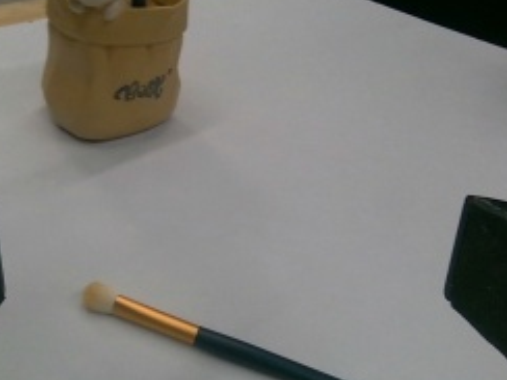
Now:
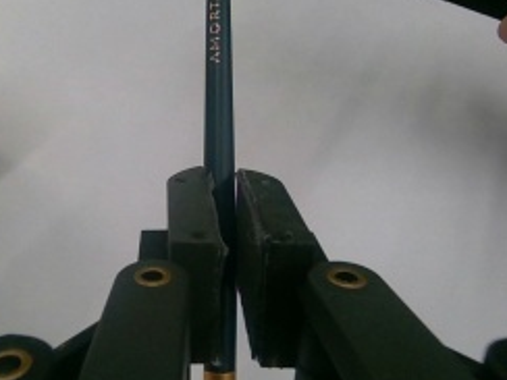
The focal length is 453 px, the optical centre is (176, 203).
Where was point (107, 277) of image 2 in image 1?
[257, 214]
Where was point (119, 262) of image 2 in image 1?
[268, 208]
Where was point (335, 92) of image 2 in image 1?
[477, 136]
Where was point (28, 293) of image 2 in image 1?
[195, 210]
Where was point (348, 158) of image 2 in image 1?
[484, 185]
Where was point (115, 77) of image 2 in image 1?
[277, 94]
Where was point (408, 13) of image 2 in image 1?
out of view
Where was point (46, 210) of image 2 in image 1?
[215, 164]
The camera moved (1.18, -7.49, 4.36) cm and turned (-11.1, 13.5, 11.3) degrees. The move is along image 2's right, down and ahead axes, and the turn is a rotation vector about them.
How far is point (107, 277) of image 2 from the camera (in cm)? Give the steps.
In image 1: (257, 214)
Lens distortion: small
Without the rotation = (257, 214) rotated by (11.1, -13.5, -11.3) degrees = (142, 120)
Disparity in y = 120 - 277 = -157 px
Pixels from centre = 120 - 203 = -83 px
Depth = (focal length * move down - pixels from centre * move ahead) / disparity = (453 * (-7.49) - (-83) * 4.36) / (-157) = (-3392.97 - (-361.88)) / (-157) = -3031.09 / (-157) = 19.3 cm
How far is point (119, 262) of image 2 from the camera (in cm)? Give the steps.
In image 1: (268, 208)
Lens distortion: small
Without the rotation = (268, 208) rotated by (11.1, -13.5, -11.3) degrees = (152, 112)
Disparity in y = 112 - 262 = -150 px
Pixels from centre = 112 - 203 = -91 px
Depth = (focal length * move down - pixels from centre * move ahead) / disparity = (453 * (-7.49) - (-91) * 4.36) / (-150) = (-3392.97 - (-396.76)) / (-150) = -2996.21 / (-150) = 20.0 cm
